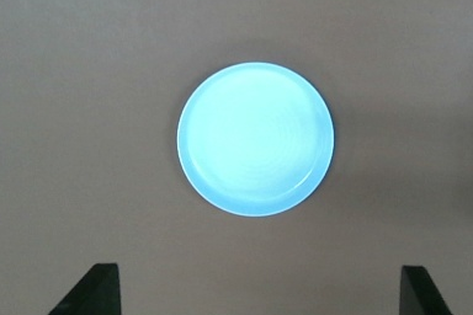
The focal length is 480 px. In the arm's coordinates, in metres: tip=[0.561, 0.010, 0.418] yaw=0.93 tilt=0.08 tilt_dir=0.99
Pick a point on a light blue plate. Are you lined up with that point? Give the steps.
Light blue plate: at (254, 134)
Where the gripper would land: (253, 135)
Error right in the picture: about 0.000 m
Error up in the picture: about 0.001 m
Picture right, in the arm's axes = (cos(yaw), sin(yaw)) = (cos(0.93), sin(0.93)) = (0.598, 0.802)
Picture up, in the arm's axes = (-sin(yaw), cos(yaw)) = (-0.802, 0.598)
Move = error right * picture right + error up * picture up = 0.000 * (0.598, 0.802) + 0.001 * (-0.802, 0.598) = (-0.001, 0.001) m
Goal = tip + move = (0.561, 0.010) + (-0.001, 0.001) = (0.560, 0.011) m
Length of the move = sqrt((-0.001)^2 + 0.001^2) = 0.001 m
Lined up (within 0.02 m)? 0.001 < 0.02, so yes
